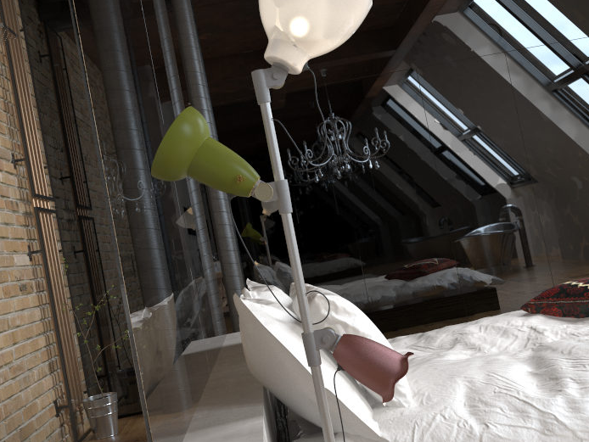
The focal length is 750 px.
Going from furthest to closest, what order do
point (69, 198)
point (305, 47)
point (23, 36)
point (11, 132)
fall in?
1. point (69, 198)
2. point (23, 36)
3. point (11, 132)
4. point (305, 47)

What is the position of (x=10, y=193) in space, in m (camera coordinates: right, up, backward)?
(-1.62, 0.16, -4.31)

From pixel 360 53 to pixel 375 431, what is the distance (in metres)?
3.74

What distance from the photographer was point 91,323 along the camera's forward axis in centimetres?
473

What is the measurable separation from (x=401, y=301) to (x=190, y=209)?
2.29 metres

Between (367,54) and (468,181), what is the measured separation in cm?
116

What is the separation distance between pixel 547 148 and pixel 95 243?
327cm

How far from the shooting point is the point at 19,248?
431 centimetres

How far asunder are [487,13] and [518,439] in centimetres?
402

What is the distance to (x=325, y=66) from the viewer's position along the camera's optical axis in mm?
5328

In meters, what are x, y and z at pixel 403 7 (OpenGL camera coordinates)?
(0.79, 1.54, -5.37)

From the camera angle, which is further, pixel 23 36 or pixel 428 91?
pixel 428 91

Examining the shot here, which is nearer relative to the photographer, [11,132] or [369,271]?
[11,132]

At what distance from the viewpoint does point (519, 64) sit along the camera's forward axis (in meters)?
5.39

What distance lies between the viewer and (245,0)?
5.32 metres

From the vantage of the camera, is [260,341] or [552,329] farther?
[552,329]

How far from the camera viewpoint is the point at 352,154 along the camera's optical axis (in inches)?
209

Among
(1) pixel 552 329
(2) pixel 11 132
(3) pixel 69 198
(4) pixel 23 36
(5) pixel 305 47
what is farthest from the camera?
(3) pixel 69 198

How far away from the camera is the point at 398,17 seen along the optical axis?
17.6 ft

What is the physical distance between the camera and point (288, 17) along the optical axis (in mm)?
1618

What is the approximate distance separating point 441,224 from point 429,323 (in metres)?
0.70

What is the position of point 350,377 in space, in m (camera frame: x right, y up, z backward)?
(0.17, -0.47, -2.27)

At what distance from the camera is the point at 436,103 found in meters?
5.35
